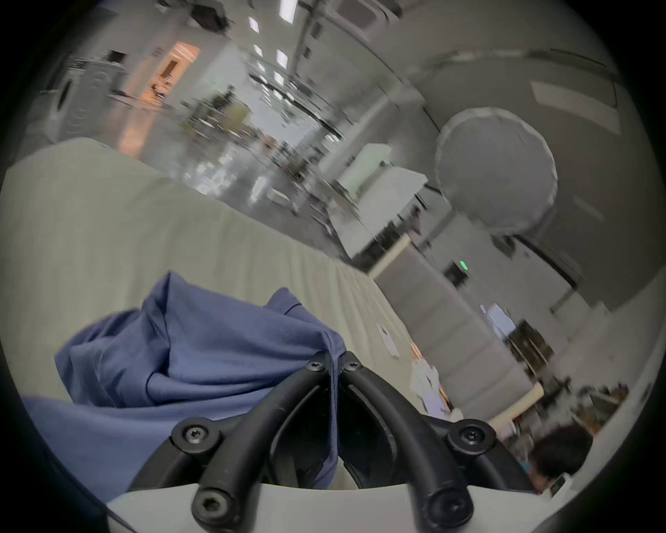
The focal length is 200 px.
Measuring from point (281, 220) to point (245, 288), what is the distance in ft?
7.528

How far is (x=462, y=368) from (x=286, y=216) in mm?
2831

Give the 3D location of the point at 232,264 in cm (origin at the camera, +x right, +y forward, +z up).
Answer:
(-28.4, 51.0, 0.6)

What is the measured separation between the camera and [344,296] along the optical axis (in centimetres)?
83.8

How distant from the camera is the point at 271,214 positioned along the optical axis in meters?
2.573

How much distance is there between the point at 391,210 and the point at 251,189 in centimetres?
222.8

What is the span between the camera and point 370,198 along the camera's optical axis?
3.461m

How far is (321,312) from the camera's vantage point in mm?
630

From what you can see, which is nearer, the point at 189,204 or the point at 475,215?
the point at 189,204

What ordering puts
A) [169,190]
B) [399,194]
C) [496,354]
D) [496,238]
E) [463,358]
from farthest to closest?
[496,238], [399,194], [463,358], [496,354], [169,190]

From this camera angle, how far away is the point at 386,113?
15.754 feet

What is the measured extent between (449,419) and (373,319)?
56.8 centimetres

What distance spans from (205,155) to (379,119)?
502.4cm

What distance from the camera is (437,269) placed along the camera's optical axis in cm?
100.3

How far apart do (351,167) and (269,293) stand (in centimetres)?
454.4

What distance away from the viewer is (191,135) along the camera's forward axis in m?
3.057

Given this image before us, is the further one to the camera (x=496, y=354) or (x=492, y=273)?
(x=492, y=273)

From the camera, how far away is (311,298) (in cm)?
65.6

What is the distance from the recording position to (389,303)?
1127 millimetres

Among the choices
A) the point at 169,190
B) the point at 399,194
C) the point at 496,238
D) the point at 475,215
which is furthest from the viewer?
the point at 496,238

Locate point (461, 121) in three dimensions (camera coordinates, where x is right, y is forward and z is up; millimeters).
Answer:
(760, 794, 864)

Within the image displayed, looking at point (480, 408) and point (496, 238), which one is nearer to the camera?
point (480, 408)

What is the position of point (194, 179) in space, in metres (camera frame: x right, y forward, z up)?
(-1.646, 1.809, 1.037)
